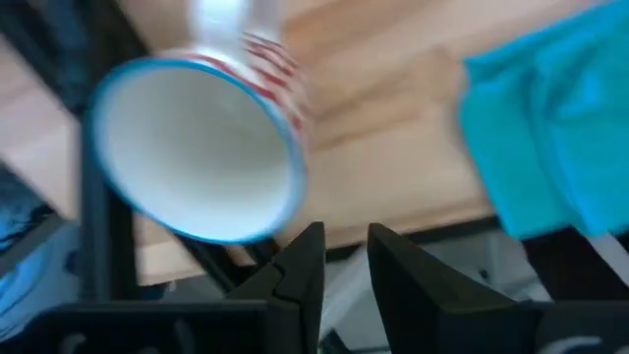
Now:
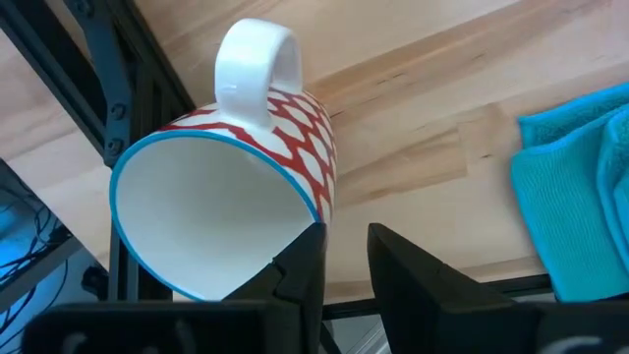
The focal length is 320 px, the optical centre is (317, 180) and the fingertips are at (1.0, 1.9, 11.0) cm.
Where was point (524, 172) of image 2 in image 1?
[469, 111]
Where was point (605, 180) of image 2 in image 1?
[541, 115]
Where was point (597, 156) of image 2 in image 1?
[532, 93]
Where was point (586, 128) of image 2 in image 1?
[521, 65]
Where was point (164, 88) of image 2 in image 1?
[121, 35]
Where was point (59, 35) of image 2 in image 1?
out of view
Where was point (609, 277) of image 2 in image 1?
[550, 210]
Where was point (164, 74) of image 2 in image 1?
[121, 21]
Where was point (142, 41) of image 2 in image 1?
out of view
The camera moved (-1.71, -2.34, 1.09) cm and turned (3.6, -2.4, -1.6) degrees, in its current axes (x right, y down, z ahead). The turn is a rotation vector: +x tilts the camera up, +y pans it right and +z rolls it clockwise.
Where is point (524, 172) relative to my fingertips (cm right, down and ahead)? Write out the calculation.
Same point in image 1: (469, 111)
Lens distortion: small
With the camera's turn undone = (469, 111) rotated by (-3.6, 2.4, 1.6) degrees = (486, 135)
Parallax in x = 486 - 524 = -38 px
Pixels from centre = 486 - 317 = 169 px
Depth = (focal length * move right - pixels from centre * move ahead) / parallax = (320 * (-1.71) - 169 * 1.09) / (-38) = (-547.2 - 184.21) / (-38) = -731.41 / (-38) = 19.2 cm
Right of the camera ~ 12.6 cm
Down from the camera ~ -0.5 cm
From the fingertips = (right, down, depth) - fingertips = (12.6, -0.5, 19.2) - (1.0, 1.9, 11.0) = (11.6, -2.4, 8.2) cm
Would the fingertips close on that exact spot? no
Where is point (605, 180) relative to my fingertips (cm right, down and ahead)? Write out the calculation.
Same point in image 1: (541, 115)
Lens distortion: small
With the camera's turn undone = (541, 115) rotated by (-3.6, 2.4, 1.6) degrees = (561, 141)
Parallax in x = 561 - 605 = -44 px
Pixels from centre = 561 - 317 = 244 px
Depth = (focal length * move right - pixels from centre * move ahead) / parallax = (320 * (-1.71) - 244 * 1.09) / (-44) = (-547.2 - 265.96) / (-44) = -813.16 / (-44) = 18.5 cm
Right of the camera ~ 17.0 cm
Down from the camera ~ 0.0 cm
From the fingertips = (right, down, depth) - fingertips = (17.0, 0.0, 18.5) - (1.0, 1.9, 11.0) = (16.0, -1.9, 7.5) cm
Would the fingertips close on that exact spot? no
